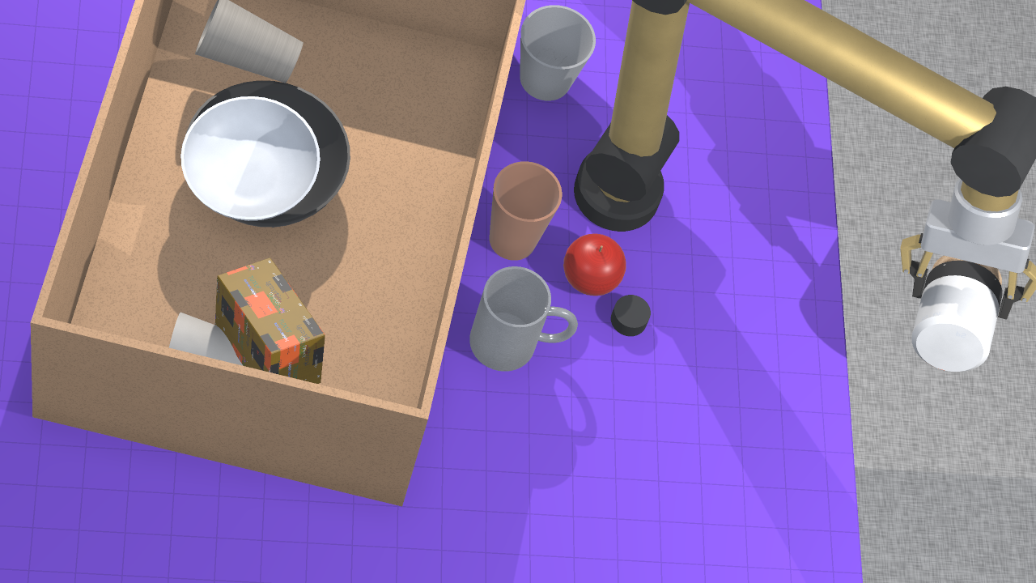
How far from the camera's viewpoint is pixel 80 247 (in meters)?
2.699

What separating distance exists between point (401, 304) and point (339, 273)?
3.04 inches

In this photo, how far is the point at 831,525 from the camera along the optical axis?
280.8 cm

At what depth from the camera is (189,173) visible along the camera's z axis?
2.792m

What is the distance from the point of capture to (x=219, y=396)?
2.592 metres

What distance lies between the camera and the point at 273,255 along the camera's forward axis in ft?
9.356

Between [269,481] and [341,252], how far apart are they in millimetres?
288

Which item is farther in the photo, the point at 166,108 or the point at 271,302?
the point at 166,108

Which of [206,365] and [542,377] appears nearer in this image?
[206,365]

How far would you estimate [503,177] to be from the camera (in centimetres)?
283.5

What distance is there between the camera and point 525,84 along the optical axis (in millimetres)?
2994

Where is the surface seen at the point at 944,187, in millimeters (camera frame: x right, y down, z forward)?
(673, -164, 4083)

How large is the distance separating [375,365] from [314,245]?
15.9cm

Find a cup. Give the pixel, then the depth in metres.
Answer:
(248, 42), 2.841 metres

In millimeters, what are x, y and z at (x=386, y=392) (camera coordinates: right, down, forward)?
(-142, 109, 2795)

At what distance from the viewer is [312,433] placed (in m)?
2.626

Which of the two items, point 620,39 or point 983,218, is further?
point 620,39

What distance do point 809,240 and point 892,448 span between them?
954mm

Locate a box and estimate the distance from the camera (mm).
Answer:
(269,322), 2653 mm
